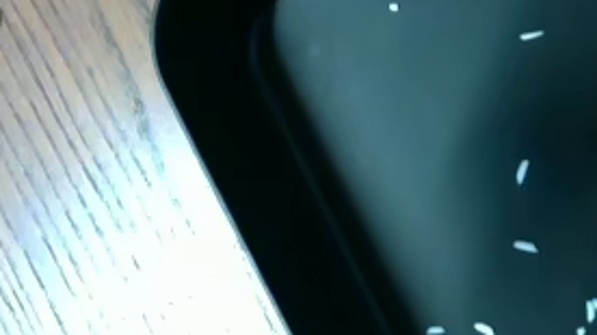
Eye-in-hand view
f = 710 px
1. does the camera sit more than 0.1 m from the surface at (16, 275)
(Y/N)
Y
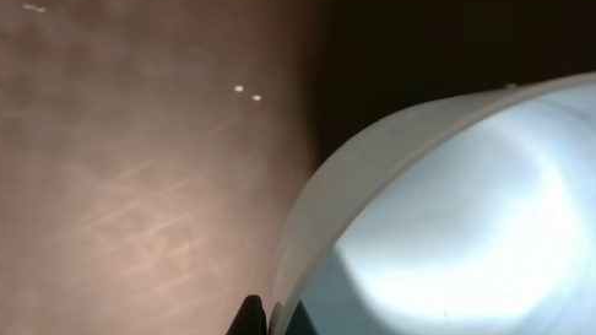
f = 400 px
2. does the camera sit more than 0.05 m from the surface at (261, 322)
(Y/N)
Y
